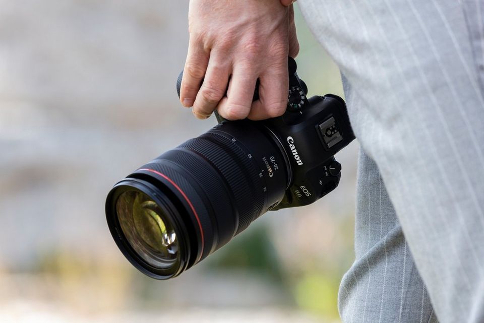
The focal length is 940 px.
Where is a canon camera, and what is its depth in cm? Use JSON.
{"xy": [227, 181], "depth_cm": 72.9}
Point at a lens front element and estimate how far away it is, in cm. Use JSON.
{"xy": [147, 230], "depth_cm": 74.4}
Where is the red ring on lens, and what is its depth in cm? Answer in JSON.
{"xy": [185, 198], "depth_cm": 69.9}
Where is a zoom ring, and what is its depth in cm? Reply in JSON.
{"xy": [233, 174], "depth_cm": 73.5}
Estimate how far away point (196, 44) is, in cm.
74.5
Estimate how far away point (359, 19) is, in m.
0.576
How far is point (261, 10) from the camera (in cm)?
72.3
